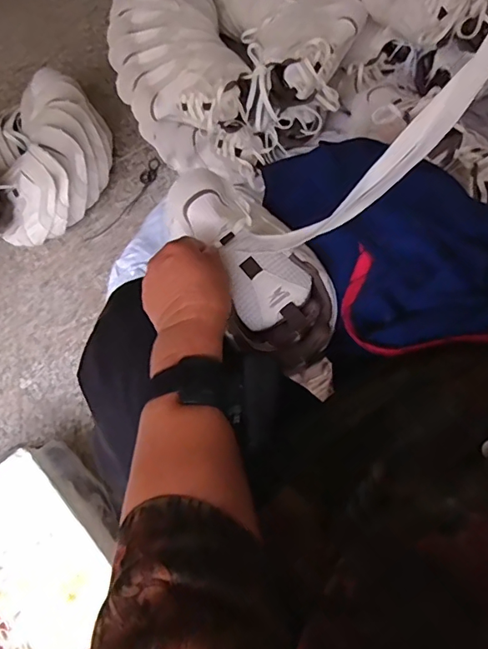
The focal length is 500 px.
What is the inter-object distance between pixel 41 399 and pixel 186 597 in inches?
28.64

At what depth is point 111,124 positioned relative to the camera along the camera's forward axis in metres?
1.093

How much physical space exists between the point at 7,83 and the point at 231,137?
627 millimetres

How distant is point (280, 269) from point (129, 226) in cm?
61.7

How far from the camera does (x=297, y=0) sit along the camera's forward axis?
31.92 inches

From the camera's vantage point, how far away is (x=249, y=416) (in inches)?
14.76

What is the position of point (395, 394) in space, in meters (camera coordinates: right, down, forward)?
(0.108, 0.049, 0.362)

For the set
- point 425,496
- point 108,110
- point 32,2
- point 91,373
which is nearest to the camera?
point 425,496

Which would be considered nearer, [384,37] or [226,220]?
[226,220]

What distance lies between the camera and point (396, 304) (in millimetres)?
435

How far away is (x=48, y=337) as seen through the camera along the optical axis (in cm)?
95.1

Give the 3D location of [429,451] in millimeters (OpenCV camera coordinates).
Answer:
(102, 69, 284)

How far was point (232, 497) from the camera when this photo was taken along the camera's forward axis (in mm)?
319

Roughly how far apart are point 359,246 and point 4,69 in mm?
1122

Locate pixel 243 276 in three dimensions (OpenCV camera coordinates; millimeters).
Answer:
(-1, -47, 475)

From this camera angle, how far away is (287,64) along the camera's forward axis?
803 millimetres

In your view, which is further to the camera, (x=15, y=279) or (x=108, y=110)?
(x=108, y=110)

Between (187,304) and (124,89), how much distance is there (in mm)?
605

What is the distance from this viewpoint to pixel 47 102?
921 millimetres

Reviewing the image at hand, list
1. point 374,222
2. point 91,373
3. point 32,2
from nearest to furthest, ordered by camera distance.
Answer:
point 374,222
point 91,373
point 32,2

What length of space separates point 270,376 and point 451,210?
26.2 centimetres

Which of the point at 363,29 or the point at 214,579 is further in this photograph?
the point at 363,29

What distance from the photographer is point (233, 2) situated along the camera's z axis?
0.862m
